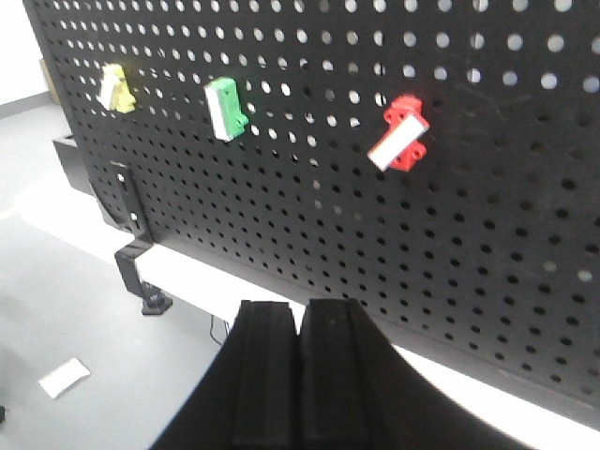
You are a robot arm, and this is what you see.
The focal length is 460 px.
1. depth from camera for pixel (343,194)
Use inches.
11.9in
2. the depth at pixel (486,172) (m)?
0.242m
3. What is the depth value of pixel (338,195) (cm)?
30.5cm
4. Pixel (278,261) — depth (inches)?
15.0in
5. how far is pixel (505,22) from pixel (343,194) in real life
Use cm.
13.6cm
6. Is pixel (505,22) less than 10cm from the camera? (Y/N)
N
